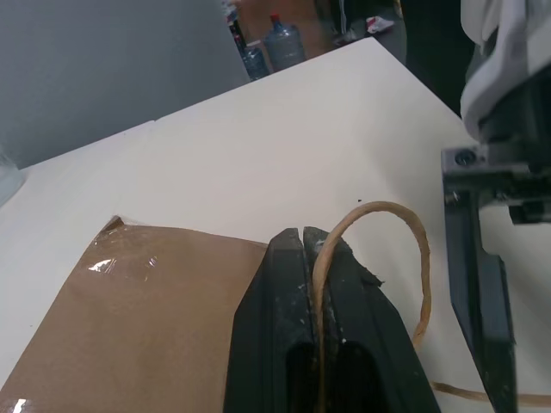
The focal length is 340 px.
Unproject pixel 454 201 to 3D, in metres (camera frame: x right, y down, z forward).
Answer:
(0.069, -0.003, 0.130)

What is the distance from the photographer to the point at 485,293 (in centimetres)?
11.4

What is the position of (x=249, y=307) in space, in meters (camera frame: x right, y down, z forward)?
(-0.005, 0.019, 0.065)

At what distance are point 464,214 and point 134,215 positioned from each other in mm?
343

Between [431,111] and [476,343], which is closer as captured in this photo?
[476,343]

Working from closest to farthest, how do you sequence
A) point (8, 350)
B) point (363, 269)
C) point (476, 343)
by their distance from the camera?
point (363, 269) → point (476, 343) → point (8, 350)

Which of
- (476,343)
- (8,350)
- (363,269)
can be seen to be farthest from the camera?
(8,350)

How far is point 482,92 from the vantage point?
118mm

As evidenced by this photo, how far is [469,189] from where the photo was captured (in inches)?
4.97

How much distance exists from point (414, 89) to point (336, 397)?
0.39 metres

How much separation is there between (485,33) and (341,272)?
4.68 inches

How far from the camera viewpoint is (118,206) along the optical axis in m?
0.41

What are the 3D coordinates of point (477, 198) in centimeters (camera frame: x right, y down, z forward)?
(7.6, -0.4, 12.6)

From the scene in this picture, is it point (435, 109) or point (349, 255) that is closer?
point (349, 255)

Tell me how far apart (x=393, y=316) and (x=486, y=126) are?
0.10 metres

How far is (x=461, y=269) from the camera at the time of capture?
0.12m

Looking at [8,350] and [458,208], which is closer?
[458,208]

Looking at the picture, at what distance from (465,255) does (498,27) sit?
0.08 meters

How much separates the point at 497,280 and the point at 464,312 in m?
0.02

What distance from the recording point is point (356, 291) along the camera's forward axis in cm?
6.6

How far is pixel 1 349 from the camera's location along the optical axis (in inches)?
11.13

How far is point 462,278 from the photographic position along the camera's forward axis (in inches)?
4.76

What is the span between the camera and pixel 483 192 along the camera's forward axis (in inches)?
4.94
